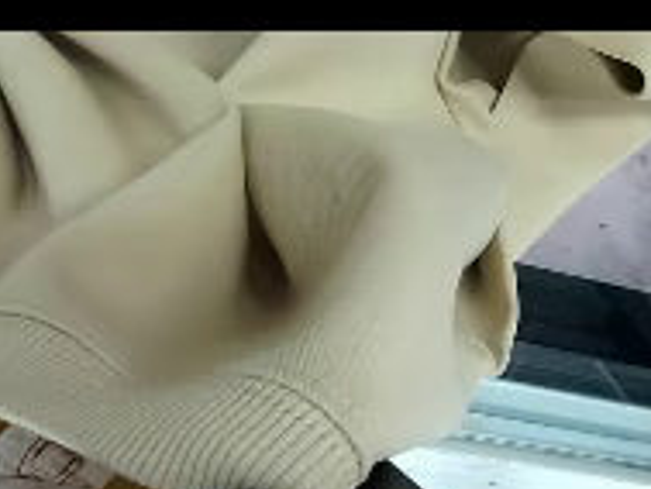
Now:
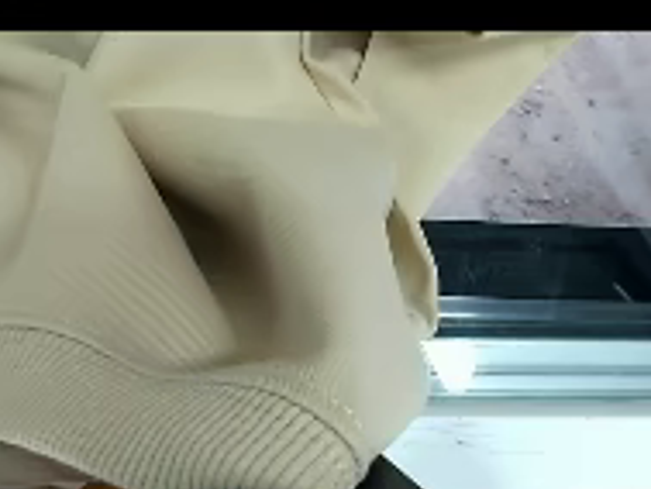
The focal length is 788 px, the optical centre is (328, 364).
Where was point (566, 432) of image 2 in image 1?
out of view
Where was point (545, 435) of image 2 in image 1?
out of view
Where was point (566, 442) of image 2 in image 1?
out of view
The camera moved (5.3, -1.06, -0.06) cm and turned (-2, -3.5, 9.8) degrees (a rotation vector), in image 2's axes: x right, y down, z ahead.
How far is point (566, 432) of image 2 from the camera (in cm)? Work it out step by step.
Match in image 1: out of view, so can't triangulate
Depth ≈ 45.2 cm
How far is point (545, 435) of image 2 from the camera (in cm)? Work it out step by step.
Match in image 1: out of view, so can't triangulate
Depth ≈ 45.1 cm
